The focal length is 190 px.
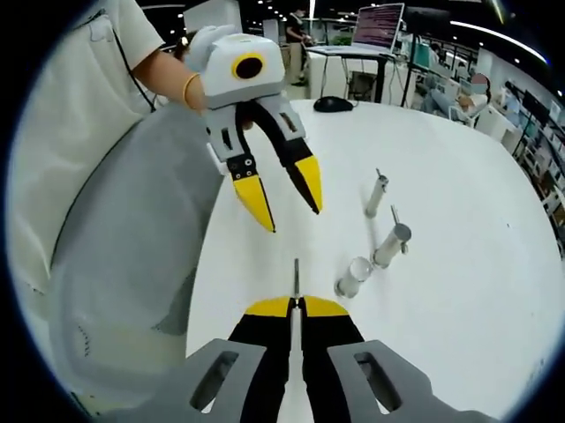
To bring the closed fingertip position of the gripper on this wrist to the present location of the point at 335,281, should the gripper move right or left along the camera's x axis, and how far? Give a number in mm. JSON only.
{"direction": "right", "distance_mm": 42}

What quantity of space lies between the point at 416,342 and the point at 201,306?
245 mm

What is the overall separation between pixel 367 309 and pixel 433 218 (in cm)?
17.4

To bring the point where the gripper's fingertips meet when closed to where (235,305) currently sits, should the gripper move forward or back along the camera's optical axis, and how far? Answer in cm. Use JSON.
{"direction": "forward", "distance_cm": 5.3}

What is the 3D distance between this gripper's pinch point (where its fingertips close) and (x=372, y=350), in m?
0.082

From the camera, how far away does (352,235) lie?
221mm

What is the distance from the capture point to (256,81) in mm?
134

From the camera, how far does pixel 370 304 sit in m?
0.170

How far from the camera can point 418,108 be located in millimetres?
1748

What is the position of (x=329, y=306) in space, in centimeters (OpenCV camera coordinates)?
(2.0, 4.9, 8.9)

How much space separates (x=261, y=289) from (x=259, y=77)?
0.210m

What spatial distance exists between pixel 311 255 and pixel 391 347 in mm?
143

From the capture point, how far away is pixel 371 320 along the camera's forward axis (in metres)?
0.159

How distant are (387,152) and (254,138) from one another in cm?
27.2

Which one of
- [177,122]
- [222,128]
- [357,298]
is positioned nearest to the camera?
[222,128]

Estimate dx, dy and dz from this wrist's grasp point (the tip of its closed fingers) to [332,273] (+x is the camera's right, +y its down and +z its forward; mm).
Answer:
(40, 3, 70)

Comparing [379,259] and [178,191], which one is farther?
[178,191]

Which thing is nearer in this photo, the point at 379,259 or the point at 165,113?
the point at 379,259

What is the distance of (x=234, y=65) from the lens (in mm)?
107

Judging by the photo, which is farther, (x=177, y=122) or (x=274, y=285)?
(x=177, y=122)

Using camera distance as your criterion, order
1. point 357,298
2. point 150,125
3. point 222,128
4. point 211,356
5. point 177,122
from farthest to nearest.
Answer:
point 177,122 → point 150,125 → point 357,298 → point 222,128 → point 211,356

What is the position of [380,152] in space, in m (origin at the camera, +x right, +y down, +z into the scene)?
(0.171, -0.119, 0.318)

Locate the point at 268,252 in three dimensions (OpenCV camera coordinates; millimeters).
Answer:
(-27, 45, 215)

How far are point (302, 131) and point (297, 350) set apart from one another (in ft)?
0.694

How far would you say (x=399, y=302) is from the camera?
165 millimetres

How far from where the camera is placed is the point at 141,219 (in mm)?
187

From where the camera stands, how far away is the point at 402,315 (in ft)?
0.513
